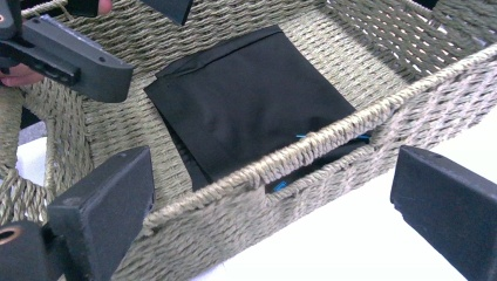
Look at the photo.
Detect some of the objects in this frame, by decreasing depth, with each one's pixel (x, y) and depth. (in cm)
woven wicker basket: [416, 75]; 28.5 cm
folded black cloth: [236, 102]; 27.0 cm

